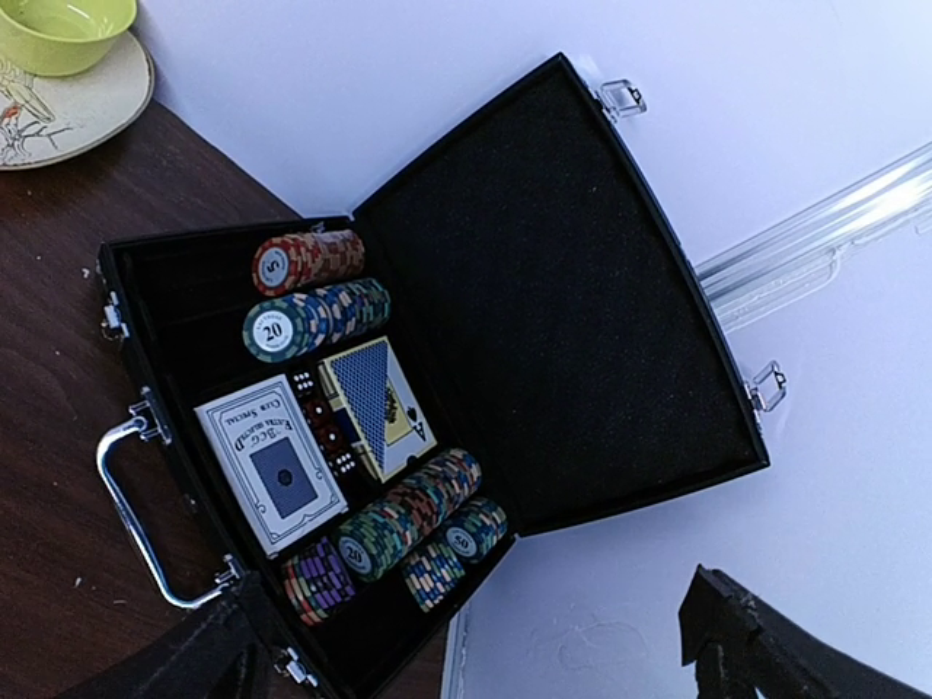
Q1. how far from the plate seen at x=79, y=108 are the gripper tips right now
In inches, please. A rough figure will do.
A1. Distance is 15 inches.

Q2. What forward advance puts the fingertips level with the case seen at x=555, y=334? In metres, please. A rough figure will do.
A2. 0.25 metres in the pointing direction.

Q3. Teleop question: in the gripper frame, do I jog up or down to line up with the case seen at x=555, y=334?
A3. It's down.

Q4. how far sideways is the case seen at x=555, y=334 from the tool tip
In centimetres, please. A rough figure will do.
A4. Just about 5 centimetres to the right.

